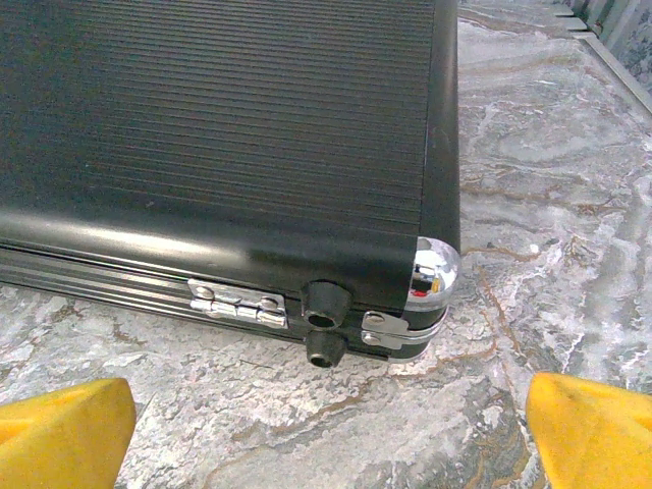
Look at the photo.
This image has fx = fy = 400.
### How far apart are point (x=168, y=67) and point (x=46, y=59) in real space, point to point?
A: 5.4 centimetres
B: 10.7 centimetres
A

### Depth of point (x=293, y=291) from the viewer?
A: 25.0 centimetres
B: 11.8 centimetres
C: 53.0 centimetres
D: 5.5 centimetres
B

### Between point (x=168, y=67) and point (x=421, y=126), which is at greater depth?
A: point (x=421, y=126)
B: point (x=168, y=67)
B

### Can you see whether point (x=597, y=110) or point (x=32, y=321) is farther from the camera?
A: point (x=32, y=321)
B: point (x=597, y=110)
B

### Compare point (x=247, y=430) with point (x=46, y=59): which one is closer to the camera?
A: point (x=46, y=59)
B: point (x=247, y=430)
B

